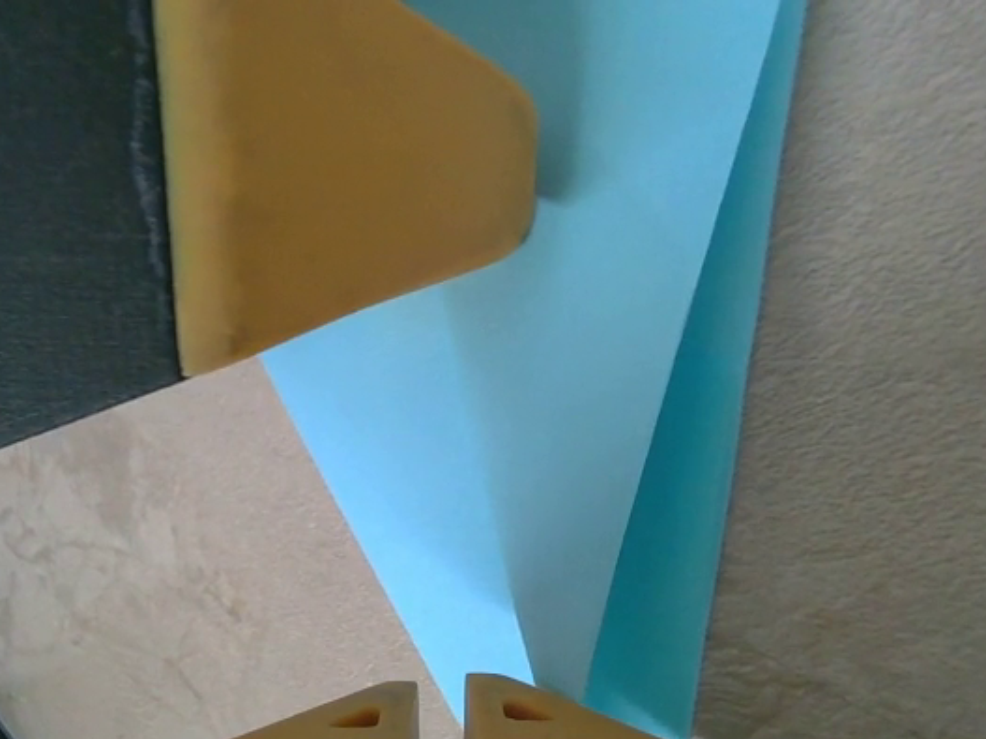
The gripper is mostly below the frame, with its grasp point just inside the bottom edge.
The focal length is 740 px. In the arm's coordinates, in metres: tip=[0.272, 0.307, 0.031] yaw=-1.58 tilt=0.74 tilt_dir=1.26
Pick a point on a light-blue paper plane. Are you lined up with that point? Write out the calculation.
Light-blue paper plane: at (521, 425)
Going straight down, the gripper lands at: (532, 650)
Error right in the image ≈ -0.002 m
Error up in the image ≈ 0.034 m
Image right, in the arm's axes = (cos(yaw), sin(yaw)) = (cos(-1.58), sin(-1.58)) = (-0.009, -1.000)
Image up, in the arm's axes = (-sin(yaw), cos(yaw)) = (1.000, -0.009)
Move = error right * image right + error up * image up = -0.002 * (-0.009, -1.000) + 0.034 * (1.000, -0.009) = (0.034, 0.002) m
Target = tip + move = (0.272, 0.307) + (0.034, 0.002) = (0.306, 0.309) m
Length of the move = sqrt(0.034^2 + 0.002^2) = 0.034 m
Lined up (within 0.02 m)? 0.034 >= 0.02, so no
